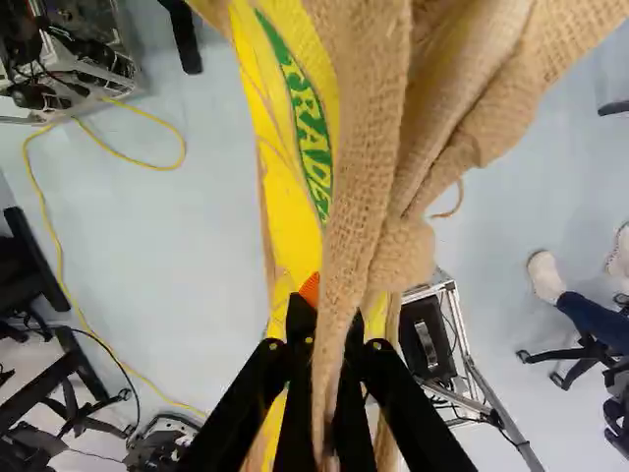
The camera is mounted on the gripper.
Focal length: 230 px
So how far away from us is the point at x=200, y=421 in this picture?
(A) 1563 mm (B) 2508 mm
A

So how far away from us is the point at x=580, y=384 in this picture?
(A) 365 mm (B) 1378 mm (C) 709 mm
B

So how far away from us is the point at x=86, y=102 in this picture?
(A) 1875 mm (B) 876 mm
B

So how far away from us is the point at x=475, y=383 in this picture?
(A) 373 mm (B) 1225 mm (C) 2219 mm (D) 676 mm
D

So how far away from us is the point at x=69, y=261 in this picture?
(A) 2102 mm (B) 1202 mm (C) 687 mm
B

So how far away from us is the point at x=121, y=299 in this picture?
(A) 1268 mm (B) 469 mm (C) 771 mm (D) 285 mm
A

